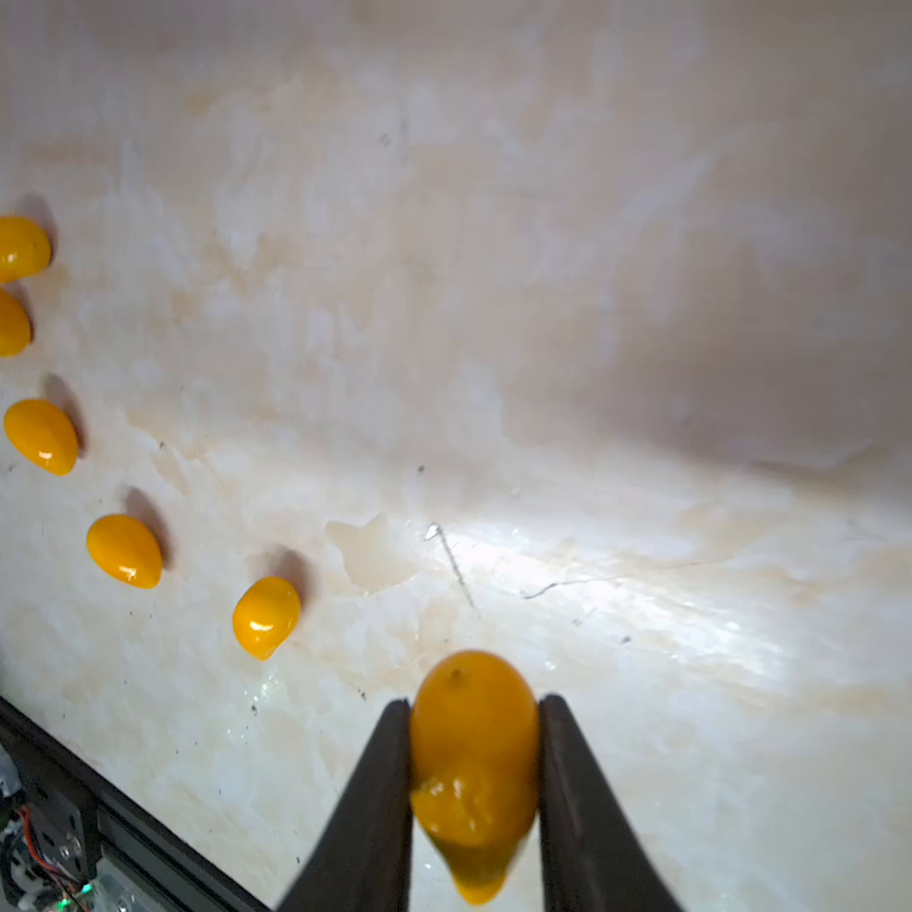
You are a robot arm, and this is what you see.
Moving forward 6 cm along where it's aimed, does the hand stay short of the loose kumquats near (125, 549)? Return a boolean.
True
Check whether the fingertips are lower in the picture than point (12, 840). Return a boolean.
False
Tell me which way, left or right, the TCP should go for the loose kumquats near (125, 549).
Left
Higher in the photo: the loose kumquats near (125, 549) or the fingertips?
The loose kumquats near (125, 549)
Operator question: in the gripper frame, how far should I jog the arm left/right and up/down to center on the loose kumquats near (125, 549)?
16.0 cm left, 6.4 cm down
